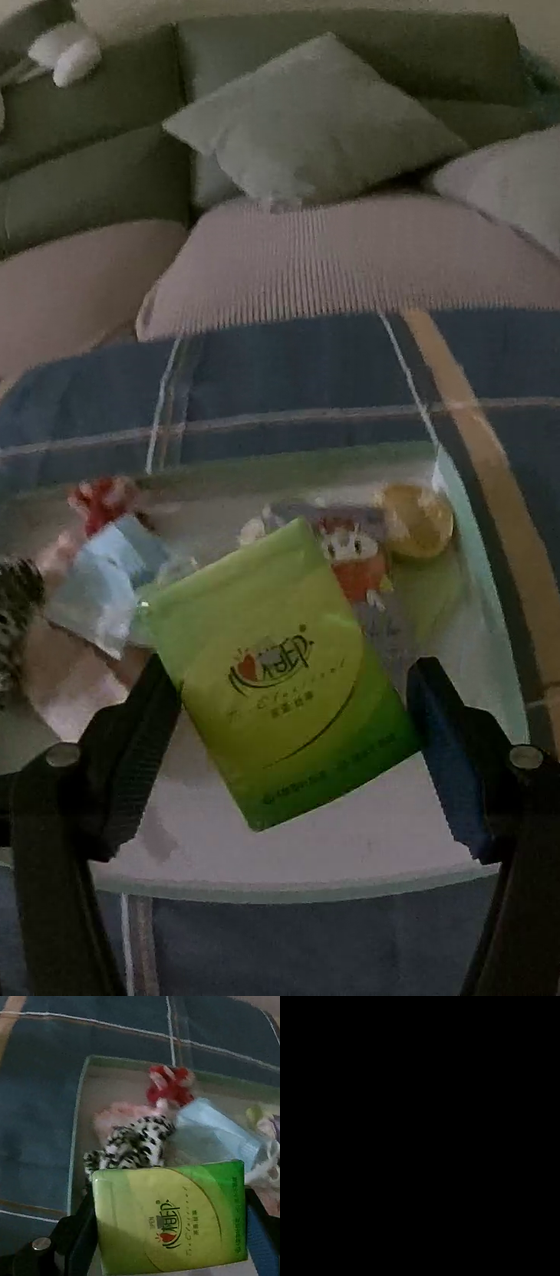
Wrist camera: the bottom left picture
From the camera's viewpoint, is the light blue mask packet at (213, 1133) closer in than the spot at pixel (121, 1261)?

no

Can you tell if the red scrunchie at (170, 1086) is more than 31 cm away from the camera?

no

Depth of the blue plaid quilt at (23, 1111) from the viewer? In cm, please.

22.0 cm

Estimate the camera's range to the black-and-white spotted cloth at (132, 1141). In cm, please.

16.3 cm

Looking at this photo, what's the depth of the spot at pixel (210, 1136)? In cm, please.

19.2 cm

